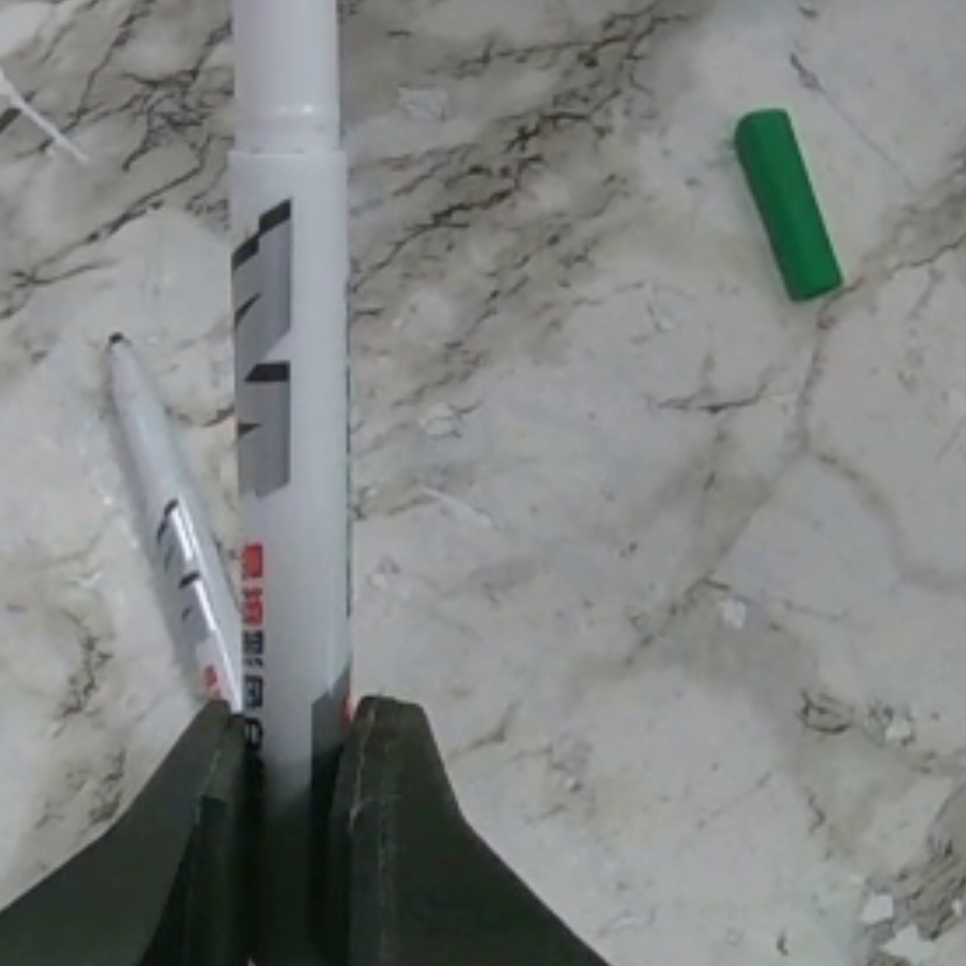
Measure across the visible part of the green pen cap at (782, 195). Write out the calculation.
True size ≈ 4.2 cm
Edges: (755, 112), (816, 294)
Apparent size = √((816 − 755)² + (294 − 112)²) = 192 px
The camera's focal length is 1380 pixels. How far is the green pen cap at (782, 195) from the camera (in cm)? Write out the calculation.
Distance = focal length × true size ÷ apparent size = 1380 × 4.2 ÷ 192 = 30.2 cm
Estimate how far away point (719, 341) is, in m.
0.29
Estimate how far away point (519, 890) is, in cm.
9.4
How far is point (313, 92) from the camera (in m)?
0.11
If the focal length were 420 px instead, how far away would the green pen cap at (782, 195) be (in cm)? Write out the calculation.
Distance = focal length × true size ÷ apparent size = 420 × 4.2 ÷ 192 = 9.2 cm
